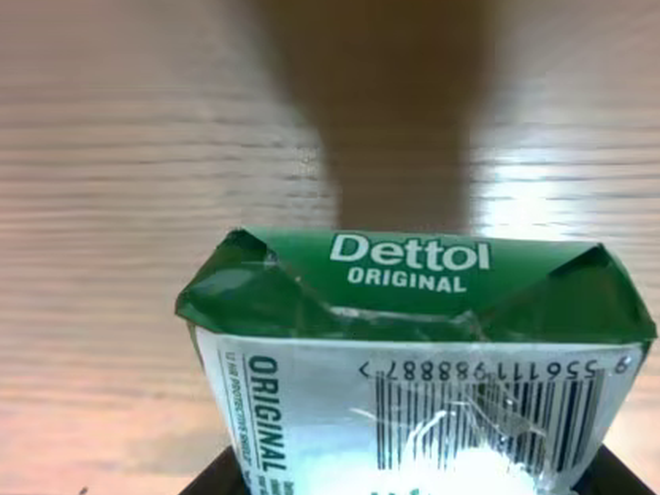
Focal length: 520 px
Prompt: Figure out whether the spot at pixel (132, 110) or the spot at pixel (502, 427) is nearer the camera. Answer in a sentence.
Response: The spot at pixel (502, 427) is closest.

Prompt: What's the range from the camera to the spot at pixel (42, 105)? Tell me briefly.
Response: Close to 12.1 centimeters.

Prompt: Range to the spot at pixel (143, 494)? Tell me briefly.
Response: About 23.3 centimeters from the camera.

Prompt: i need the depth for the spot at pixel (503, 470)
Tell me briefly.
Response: Maybe 6.1 centimeters.

